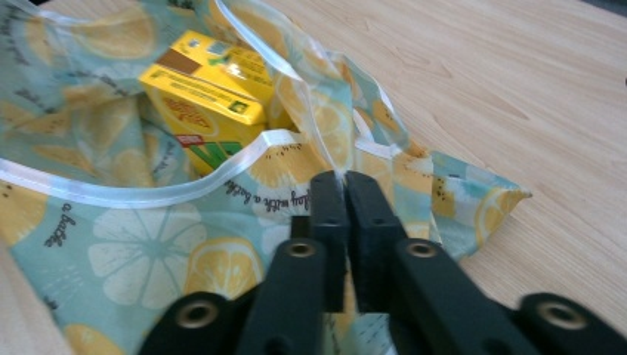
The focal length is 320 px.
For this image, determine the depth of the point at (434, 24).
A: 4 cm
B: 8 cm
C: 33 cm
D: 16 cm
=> C: 33 cm
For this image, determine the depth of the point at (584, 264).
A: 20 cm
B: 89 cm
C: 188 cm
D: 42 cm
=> A: 20 cm
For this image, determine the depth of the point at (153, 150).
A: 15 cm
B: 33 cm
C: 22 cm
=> C: 22 cm
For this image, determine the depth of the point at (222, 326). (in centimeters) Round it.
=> 5 cm
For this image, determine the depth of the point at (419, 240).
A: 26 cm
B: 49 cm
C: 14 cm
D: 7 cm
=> D: 7 cm
